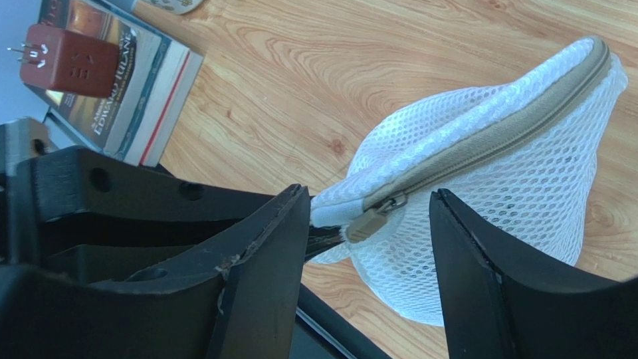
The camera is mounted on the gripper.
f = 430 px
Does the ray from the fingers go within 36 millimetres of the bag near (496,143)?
no
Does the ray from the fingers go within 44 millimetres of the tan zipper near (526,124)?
no
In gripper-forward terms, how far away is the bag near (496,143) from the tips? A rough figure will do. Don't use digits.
fifteen millimetres
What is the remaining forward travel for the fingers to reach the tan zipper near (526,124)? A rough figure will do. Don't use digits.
twenty millimetres
